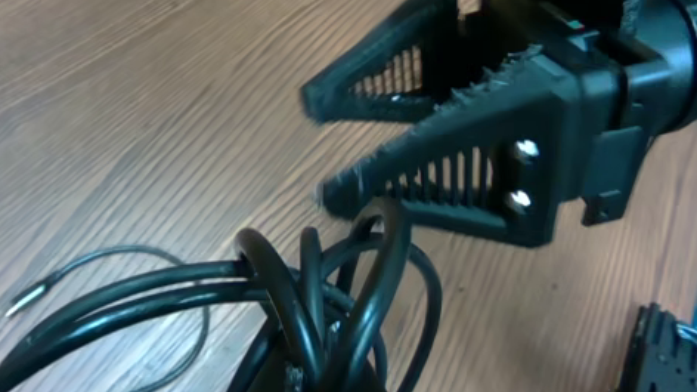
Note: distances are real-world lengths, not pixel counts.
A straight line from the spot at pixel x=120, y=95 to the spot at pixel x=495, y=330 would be 407 mm long.
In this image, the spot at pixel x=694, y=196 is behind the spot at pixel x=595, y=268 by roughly 95 mm.
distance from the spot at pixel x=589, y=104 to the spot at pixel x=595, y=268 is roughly 424 mm
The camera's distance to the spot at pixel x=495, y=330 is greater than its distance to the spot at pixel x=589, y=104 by 301 mm.
